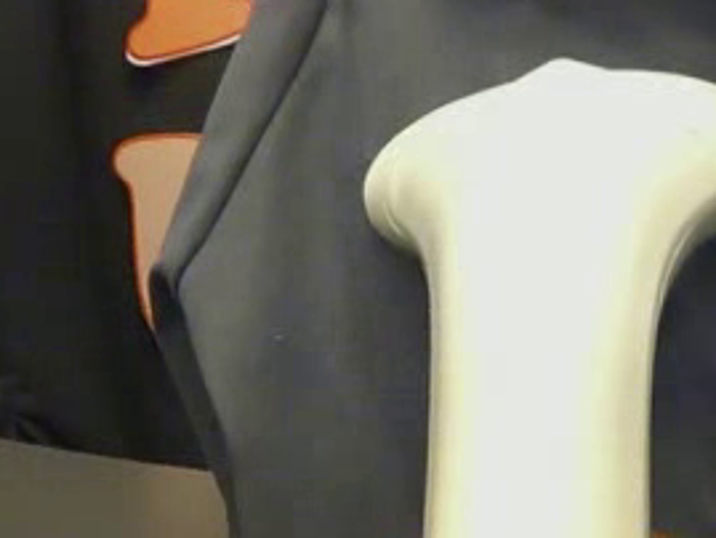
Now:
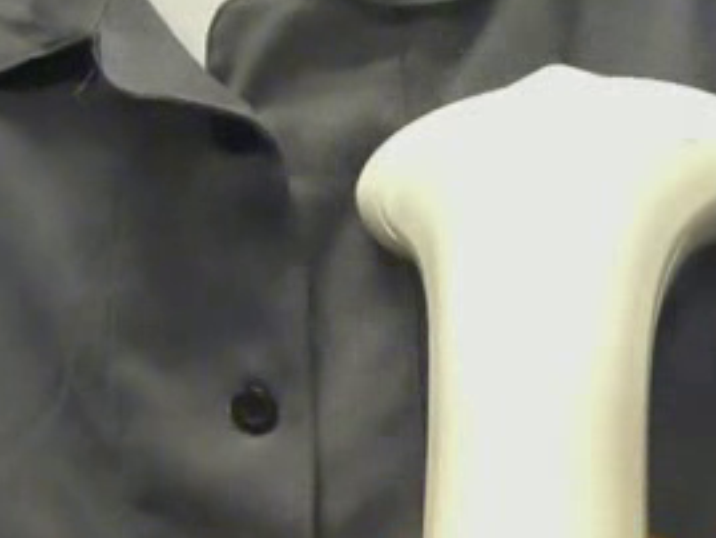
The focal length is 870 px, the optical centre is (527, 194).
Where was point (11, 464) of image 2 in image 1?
hidden
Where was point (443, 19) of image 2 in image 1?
out of view
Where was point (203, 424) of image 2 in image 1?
out of view
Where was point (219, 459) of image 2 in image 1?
out of view
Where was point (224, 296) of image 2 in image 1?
out of view
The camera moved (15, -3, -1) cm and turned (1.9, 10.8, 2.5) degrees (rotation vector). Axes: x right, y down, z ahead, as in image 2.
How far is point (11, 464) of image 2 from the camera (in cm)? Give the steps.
In image 1: hidden, so can't triangulate
Depth ≈ 25.1 cm
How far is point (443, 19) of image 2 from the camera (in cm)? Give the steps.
In image 1: out of view, so can't triangulate
Depth ≈ 28.1 cm
